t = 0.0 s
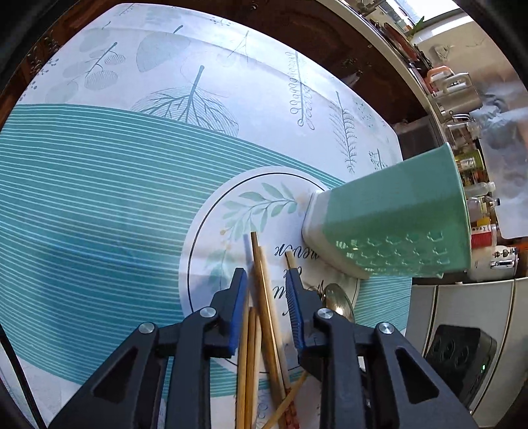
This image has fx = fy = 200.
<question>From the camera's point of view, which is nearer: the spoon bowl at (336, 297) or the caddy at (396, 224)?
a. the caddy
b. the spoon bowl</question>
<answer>a</answer>
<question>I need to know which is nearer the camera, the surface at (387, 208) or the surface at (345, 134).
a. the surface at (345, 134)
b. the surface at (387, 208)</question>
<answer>b</answer>
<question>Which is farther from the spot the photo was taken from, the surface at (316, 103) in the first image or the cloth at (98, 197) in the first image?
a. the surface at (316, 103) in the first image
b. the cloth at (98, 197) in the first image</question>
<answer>a</answer>
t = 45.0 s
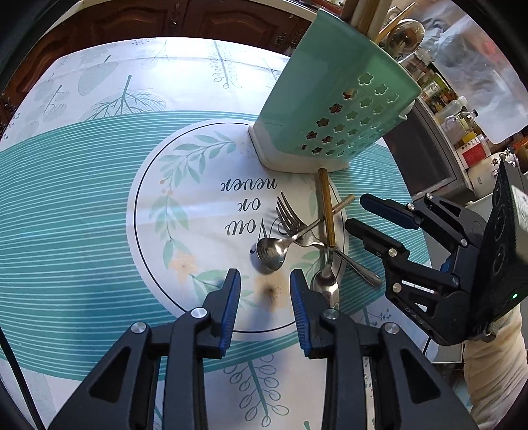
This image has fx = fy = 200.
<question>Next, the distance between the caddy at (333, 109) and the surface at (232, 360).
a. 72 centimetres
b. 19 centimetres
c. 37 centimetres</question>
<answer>b</answer>
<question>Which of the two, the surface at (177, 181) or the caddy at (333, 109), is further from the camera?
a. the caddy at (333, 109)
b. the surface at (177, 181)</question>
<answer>b</answer>
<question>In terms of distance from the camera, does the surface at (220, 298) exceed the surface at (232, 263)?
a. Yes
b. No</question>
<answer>b</answer>
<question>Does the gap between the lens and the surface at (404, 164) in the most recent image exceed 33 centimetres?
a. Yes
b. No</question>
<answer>a</answer>
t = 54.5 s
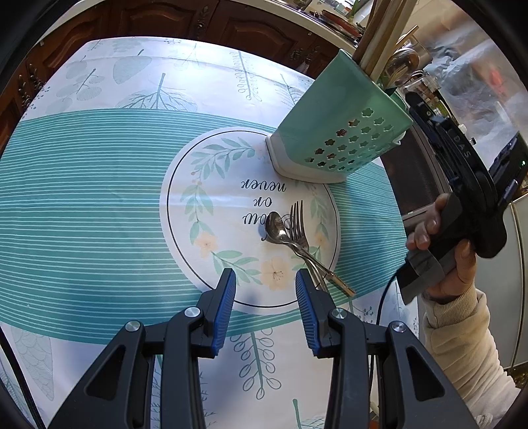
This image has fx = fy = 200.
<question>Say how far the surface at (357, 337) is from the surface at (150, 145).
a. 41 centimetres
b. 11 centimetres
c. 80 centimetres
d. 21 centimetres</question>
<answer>d</answer>
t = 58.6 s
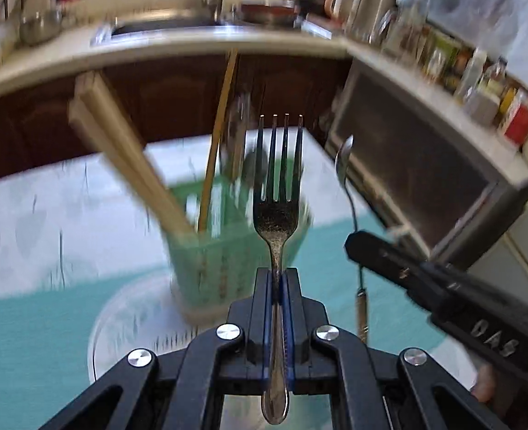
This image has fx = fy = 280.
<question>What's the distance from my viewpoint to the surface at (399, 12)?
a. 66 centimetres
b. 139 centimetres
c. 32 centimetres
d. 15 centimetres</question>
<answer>a</answer>
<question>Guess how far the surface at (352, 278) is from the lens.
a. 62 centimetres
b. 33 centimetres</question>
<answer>b</answer>
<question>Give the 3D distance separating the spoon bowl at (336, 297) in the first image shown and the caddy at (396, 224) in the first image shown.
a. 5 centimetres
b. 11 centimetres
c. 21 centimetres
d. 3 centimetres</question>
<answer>b</answer>
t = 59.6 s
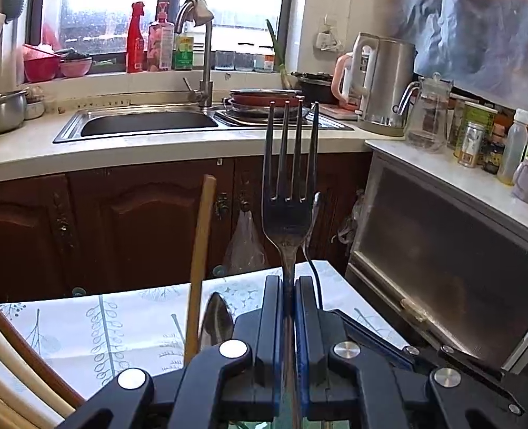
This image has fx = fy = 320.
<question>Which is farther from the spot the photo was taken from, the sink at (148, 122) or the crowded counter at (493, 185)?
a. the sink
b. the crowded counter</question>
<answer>a</answer>
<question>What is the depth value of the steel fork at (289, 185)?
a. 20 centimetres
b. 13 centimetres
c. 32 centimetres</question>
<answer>b</answer>
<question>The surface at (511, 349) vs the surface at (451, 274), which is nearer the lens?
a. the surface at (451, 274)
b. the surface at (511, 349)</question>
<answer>b</answer>
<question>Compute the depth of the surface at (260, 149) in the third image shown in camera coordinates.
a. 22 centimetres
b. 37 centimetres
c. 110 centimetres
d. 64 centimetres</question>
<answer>a</answer>
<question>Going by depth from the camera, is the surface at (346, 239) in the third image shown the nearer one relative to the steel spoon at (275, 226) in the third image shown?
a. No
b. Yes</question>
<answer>a</answer>
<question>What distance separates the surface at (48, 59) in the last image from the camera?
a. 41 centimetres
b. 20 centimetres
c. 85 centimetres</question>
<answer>c</answer>
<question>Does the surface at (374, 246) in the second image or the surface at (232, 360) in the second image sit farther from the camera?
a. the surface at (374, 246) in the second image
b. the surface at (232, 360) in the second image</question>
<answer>a</answer>
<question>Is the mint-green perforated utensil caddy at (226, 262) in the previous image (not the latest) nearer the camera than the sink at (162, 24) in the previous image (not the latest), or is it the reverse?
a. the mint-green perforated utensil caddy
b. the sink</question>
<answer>a</answer>
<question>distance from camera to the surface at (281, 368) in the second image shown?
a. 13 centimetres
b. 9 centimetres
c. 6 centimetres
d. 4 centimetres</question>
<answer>a</answer>
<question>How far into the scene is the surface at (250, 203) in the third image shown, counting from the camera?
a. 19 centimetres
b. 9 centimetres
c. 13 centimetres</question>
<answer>a</answer>
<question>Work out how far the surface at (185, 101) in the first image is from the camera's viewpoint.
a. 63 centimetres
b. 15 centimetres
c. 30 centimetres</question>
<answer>b</answer>
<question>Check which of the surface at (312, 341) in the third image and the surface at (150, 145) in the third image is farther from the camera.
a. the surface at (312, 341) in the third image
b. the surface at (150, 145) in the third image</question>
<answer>b</answer>
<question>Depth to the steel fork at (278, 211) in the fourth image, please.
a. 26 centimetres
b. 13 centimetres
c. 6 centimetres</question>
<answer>b</answer>
